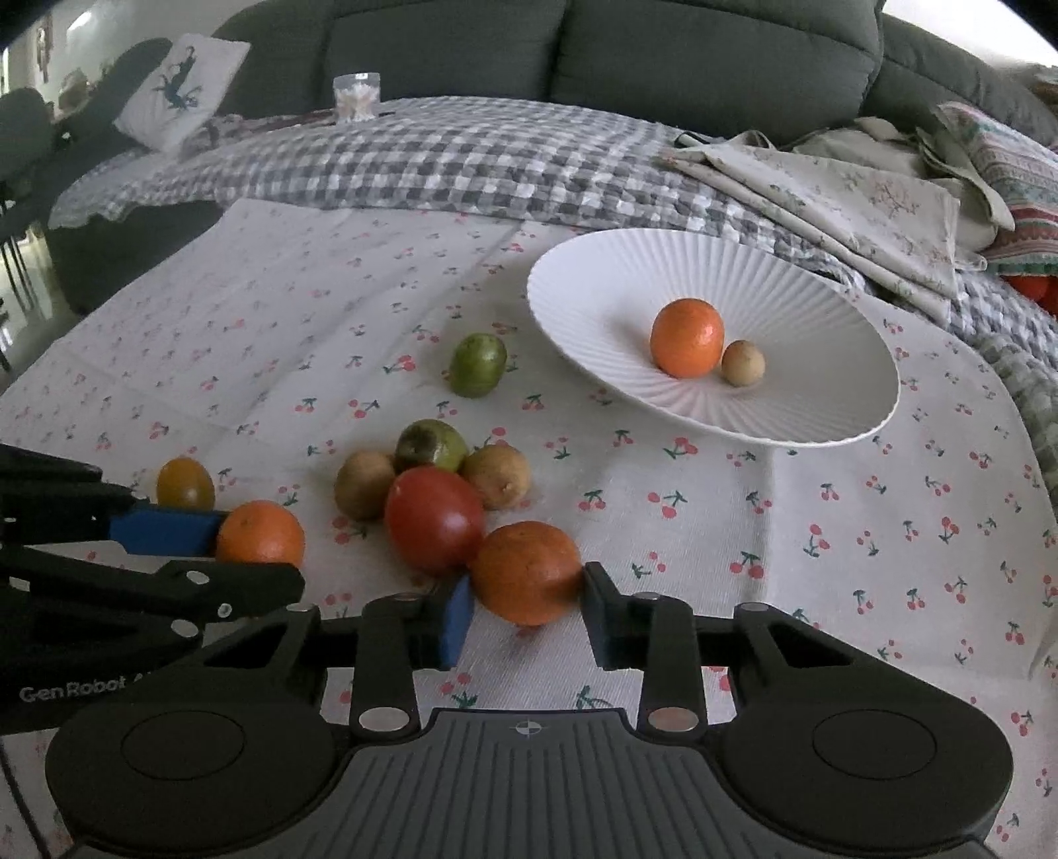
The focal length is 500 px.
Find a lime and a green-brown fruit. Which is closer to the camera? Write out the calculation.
Lime: at (477, 365), depth ~ 23.4 cm
Green-brown fruit: at (430, 445), depth ~ 18.8 cm
Depths: 18.8 < 23.4
Answer: green-brown fruit
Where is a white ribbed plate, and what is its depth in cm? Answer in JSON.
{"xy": [595, 297], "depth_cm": 28.0}
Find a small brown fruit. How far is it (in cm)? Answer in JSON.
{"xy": [742, 362], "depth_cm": 24.2}
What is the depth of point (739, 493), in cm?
20.9
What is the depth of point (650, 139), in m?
0.56
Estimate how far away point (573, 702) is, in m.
0.14
